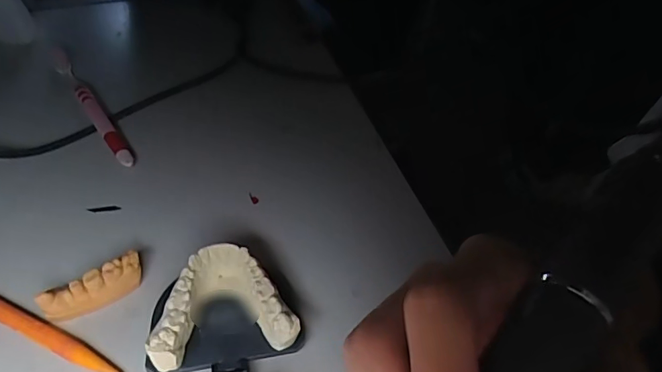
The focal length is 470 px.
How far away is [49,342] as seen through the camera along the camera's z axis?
0.753 feet

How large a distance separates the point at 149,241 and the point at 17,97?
205 mm

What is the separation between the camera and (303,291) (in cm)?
26.0

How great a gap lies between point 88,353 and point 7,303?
2.33 inches

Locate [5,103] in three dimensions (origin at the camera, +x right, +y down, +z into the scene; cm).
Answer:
(-25.9, -6.6, 37.4)

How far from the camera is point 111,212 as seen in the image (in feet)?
0.969

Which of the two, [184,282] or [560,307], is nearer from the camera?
[560,307]

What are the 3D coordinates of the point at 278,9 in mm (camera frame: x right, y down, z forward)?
(-57, -189, 505)

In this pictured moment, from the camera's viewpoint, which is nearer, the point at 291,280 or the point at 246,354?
the point at 246,354

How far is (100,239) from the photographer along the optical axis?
11.04 inches

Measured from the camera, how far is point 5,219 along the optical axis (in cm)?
28.5

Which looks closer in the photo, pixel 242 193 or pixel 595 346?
pixel 595 346

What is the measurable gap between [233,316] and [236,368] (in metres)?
0.027

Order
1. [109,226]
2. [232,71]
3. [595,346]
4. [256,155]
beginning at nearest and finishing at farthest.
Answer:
1. [595,346]
2. [109,226]
3. [256,155]
4. [232,71]

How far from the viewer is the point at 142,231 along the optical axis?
283 millimetres

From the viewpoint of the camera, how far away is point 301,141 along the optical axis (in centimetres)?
36.4

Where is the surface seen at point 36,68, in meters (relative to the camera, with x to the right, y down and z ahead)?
(-0.254, -0.102, 0.405)

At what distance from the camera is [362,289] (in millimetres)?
262

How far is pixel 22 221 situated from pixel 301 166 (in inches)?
7.04

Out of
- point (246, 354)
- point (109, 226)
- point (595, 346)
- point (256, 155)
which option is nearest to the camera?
point (595, 346)

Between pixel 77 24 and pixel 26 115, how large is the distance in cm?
19.7

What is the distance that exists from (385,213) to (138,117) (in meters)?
0.201

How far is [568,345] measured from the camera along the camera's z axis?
0.136 metres
